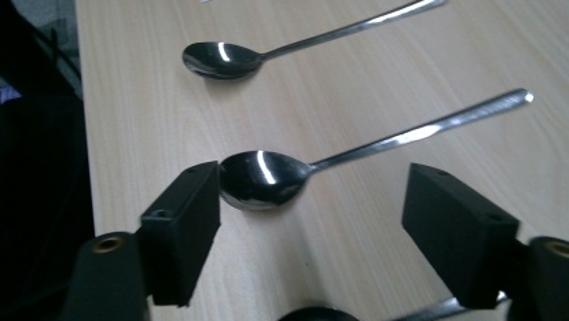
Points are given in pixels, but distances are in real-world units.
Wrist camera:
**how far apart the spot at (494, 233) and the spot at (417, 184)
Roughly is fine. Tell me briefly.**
It's about 3 cm.

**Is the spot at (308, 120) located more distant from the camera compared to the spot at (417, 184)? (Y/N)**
Y.

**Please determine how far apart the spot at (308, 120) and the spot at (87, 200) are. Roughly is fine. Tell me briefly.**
I get 21 cm.

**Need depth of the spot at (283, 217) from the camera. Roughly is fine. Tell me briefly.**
16 cm from the camera.

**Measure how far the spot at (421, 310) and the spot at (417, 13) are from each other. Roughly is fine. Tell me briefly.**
They're about 19 cm apart.

